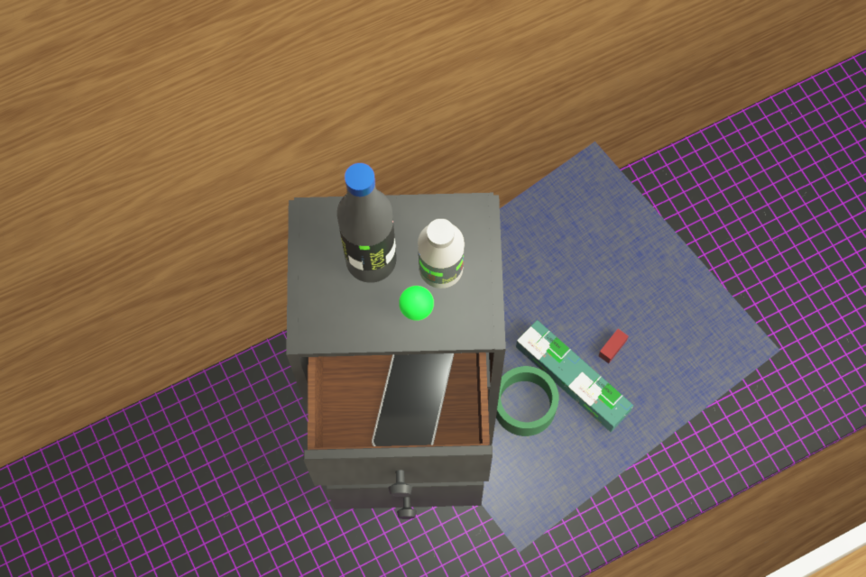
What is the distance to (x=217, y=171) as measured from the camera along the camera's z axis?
288.5 cm

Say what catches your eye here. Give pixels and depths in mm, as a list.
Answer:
- bottle (366, 226): 1444 mm
- block (612, 346): 2042 mm

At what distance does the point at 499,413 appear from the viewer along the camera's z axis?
6.511ft

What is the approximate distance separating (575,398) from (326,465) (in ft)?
1.90

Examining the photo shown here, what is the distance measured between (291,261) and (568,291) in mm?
628

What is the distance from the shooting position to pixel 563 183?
2.16m

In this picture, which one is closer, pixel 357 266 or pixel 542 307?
pixel 357 266

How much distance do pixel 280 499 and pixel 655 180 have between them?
0.77 meters

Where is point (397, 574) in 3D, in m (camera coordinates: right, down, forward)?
(-0.051, 0.412, 1.954)

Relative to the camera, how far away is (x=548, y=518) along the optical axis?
197.9 cm

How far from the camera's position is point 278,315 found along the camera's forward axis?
2773 millimetres

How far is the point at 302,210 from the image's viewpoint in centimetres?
162.0

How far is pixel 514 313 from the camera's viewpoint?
2.09 metres

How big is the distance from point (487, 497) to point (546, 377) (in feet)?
0.64

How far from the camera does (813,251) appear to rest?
2119 millimetres

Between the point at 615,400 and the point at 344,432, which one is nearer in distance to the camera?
the point at 344,432

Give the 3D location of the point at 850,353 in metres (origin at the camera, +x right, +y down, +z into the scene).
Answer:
(0.633, 0.099, 2.062)

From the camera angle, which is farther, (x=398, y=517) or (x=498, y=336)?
(x=398, y=517)
